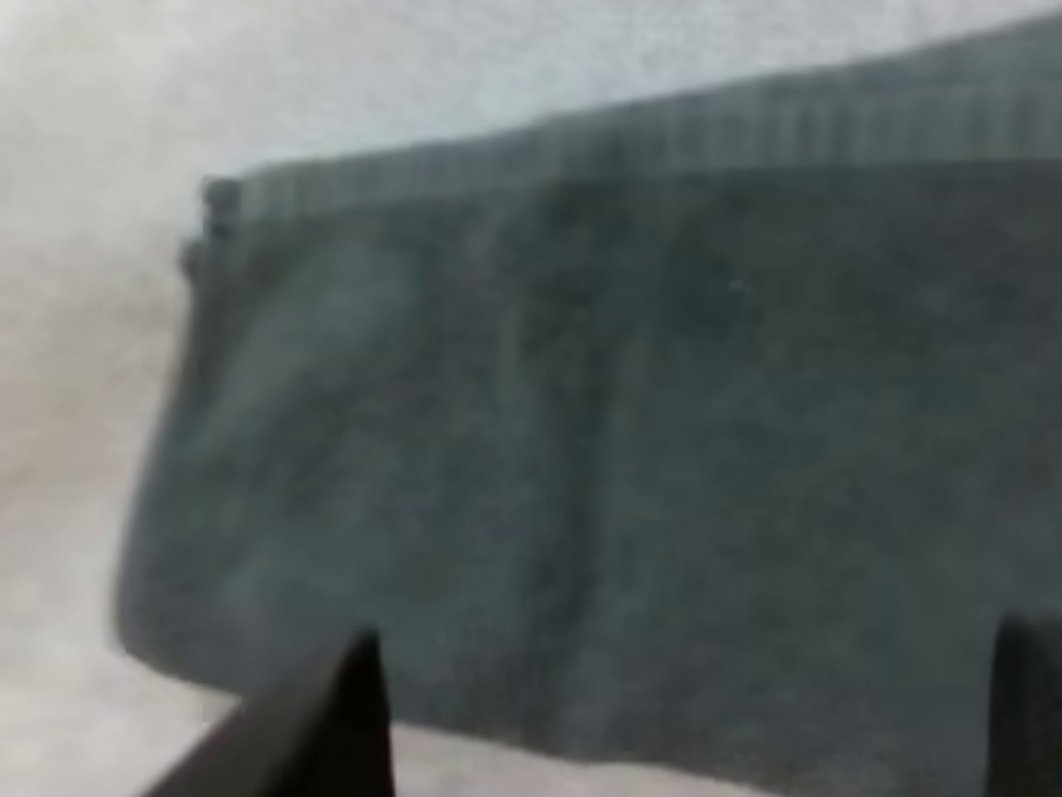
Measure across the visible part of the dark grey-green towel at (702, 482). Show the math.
True span ≈ 15.1 cm
Edge pixels: (662, 762), (761, 81)
Span in the image = √((761 − 662)² + (762 − 81)²) = 688 px
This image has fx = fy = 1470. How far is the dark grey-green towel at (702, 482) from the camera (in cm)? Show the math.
Distance from the camera = focal length × true span ÷ span in the image = 1470 × 15.1 ÷ 688 = 32.3 cm
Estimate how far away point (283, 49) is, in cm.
43.2
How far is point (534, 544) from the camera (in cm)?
34.8
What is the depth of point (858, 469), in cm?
29.6
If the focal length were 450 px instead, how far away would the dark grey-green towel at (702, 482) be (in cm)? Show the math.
Distance from the camera = focal length × true span ÷ span in the image = 450 × 15.1 ÷ 688 = 9.9 cm
